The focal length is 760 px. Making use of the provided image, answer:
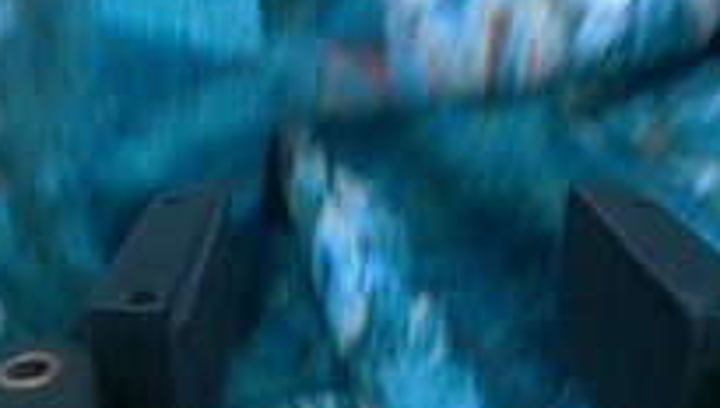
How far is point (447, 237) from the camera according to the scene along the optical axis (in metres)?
0.107

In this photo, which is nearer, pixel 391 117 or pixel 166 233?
pixel 166 233

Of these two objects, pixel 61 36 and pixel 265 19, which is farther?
pixel 265 19

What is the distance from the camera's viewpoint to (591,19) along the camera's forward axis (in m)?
0.126

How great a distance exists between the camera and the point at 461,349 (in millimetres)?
100

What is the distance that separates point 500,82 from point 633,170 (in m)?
0.023

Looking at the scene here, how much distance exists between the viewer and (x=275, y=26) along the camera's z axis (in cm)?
12.8

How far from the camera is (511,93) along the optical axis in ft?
0.378

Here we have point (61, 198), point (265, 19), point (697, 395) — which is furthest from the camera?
point (265, 19)

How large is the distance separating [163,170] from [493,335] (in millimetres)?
50

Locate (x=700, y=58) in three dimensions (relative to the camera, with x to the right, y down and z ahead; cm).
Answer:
(5.9, -2.5, 13.5)

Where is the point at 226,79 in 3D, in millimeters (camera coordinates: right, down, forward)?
(-19, -18, 109)

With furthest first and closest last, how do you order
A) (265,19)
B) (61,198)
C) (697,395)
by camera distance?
(265,19)
(61,198)
(697,395)

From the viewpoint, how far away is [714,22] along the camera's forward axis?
134 mm

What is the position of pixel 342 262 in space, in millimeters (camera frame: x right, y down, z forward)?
(-3, 8, 105)

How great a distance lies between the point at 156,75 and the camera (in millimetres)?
106

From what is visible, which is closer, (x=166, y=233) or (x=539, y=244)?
(x=166, y=233)

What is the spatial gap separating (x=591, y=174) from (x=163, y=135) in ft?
0.201

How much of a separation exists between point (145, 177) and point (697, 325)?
6.9cm

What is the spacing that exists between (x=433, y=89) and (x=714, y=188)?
0.045m

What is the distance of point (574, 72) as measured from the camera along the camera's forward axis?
115mm

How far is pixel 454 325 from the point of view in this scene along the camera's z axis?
0.332 feet
